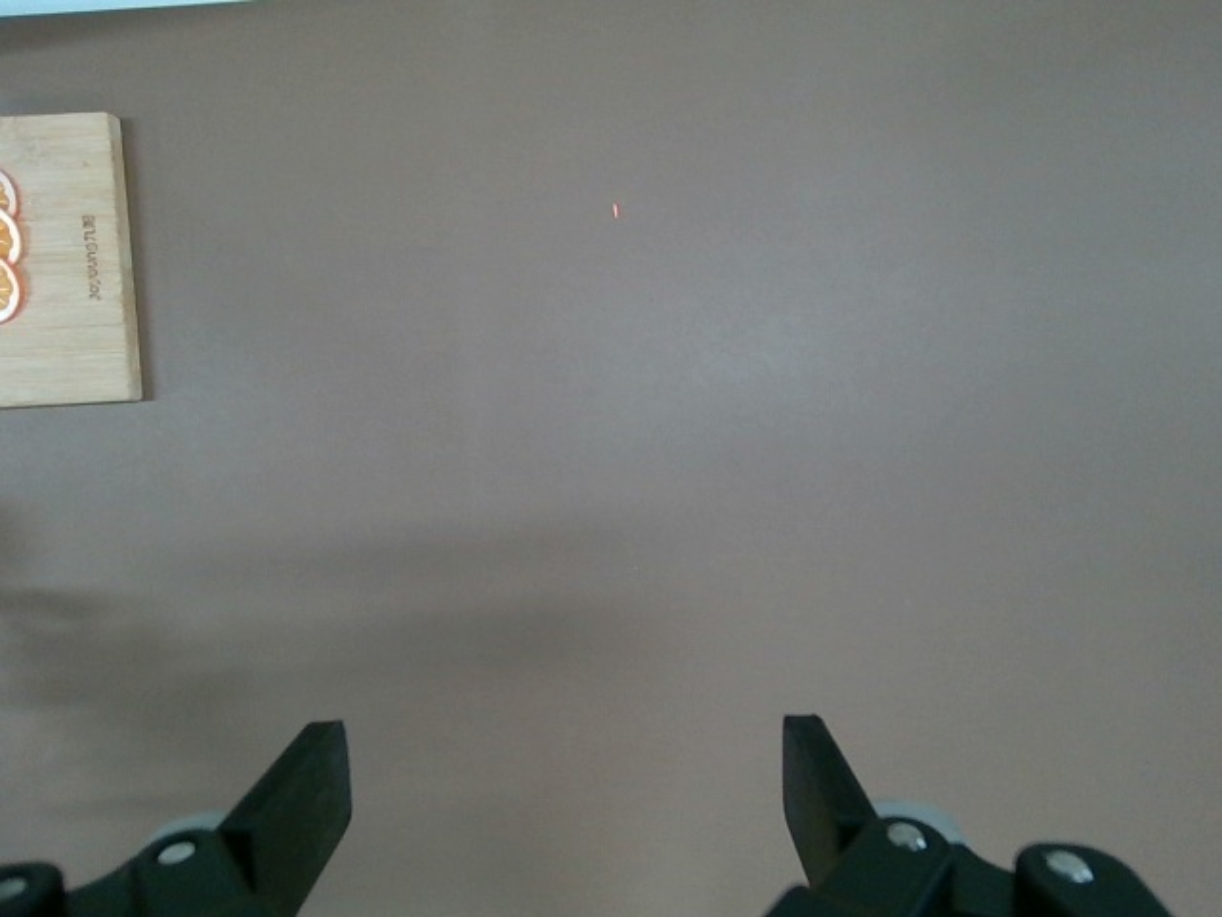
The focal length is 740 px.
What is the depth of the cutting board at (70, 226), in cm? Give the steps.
Physical size ≈ 23.6 cm
Edges: (70, 115), (70, 402)
Size in the image = 402 - 115 = 287 px
Distance from the camera = focal length · physical size / size in the image = 740 · 23.6 / 287 = 60.9 cm
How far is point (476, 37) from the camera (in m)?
0.605
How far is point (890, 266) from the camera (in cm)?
60.8
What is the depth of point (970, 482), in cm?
61.9
